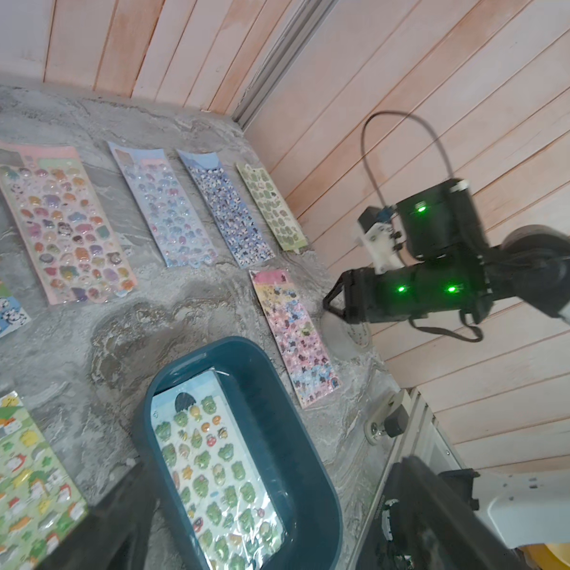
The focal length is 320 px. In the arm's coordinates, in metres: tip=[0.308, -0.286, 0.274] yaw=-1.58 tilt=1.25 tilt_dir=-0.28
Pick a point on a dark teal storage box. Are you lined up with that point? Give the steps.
Dark teal storage box: at (289, 419)
Going straight down, the gripper lands at: (74, 533)
Gap right in the image: about 0.181 m
Gap up in the image: about 0.107 m
Image right, in the arm's axes = (cos(yaw), sin(yaw)) = (cos(-1.58), sin(-1.58)) = (-0.009, -1.000)
Image up, in the arm's axes = (-sin(yaw), cos(yaw)) = (1.000, -0.009)
Move = gap right * image right + gap up * image up = 0.181 * (-0.009, -1.000) + 0.107 * (1.000, -0.009) = (0.105, -0.182) m
Goal = tip + move = (0.308, -0.286) + (0.105, -0.182) = (0.413, -0.468) m
Distance to move = sqrt(0.105^2 + (-0.182)^2) = 0.210 m
Lined up (within 0.02 m)? 0.210 >= 0.02, so no
